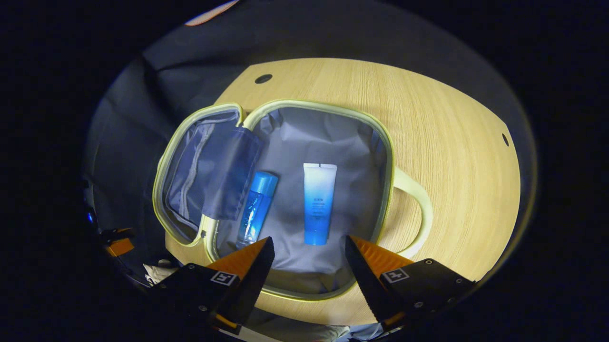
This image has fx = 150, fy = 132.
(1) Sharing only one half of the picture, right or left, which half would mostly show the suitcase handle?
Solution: right
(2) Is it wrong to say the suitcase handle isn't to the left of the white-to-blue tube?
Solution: no
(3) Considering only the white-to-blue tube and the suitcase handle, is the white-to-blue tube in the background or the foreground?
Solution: the background
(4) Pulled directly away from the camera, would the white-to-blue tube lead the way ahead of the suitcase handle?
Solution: yes
